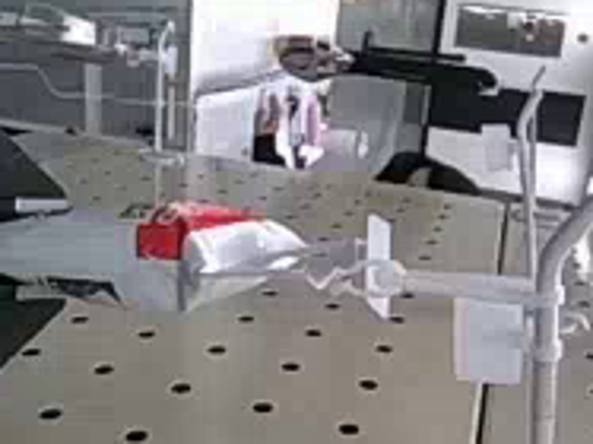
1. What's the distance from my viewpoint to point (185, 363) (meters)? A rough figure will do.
0.25
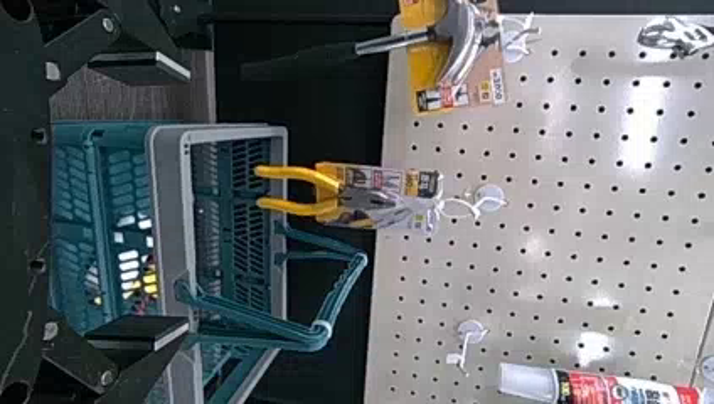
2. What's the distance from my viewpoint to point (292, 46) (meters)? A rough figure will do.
0.49
